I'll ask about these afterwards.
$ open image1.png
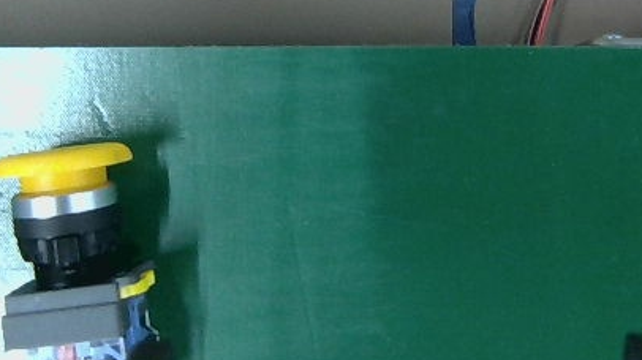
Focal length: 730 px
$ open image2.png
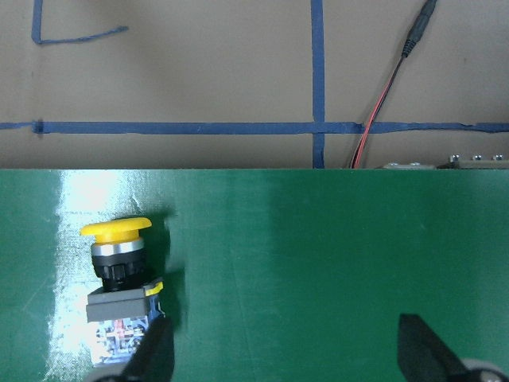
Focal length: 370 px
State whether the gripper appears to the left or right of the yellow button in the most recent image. right
